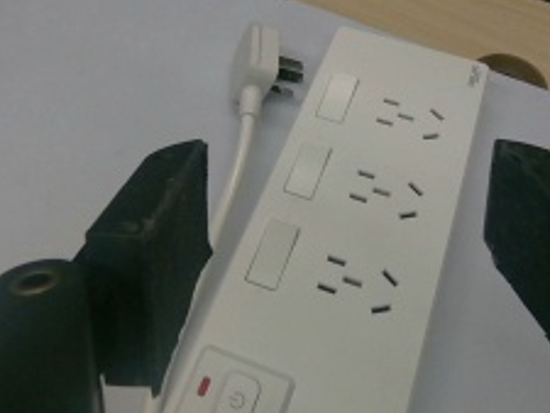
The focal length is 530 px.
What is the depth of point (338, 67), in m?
0.282
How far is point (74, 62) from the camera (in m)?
0.317
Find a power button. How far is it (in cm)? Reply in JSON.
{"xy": [238, 399], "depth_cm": 19.7}
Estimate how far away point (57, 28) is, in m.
0.332
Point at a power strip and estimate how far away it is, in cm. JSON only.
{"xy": [294, 370], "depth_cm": 20.3}
